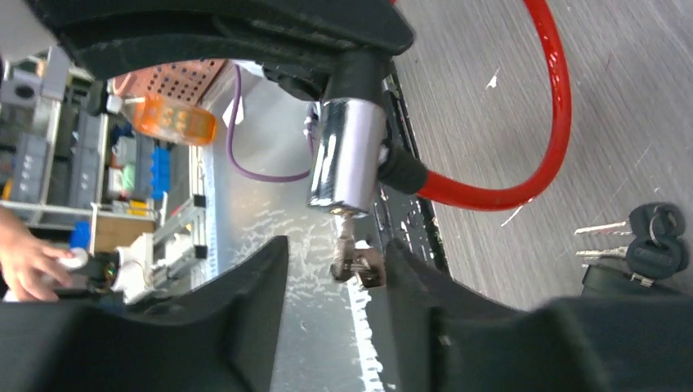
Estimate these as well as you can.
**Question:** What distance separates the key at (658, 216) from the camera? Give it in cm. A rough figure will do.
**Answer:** Roughly 24 centimeters.

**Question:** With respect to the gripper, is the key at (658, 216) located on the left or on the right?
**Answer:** Right.

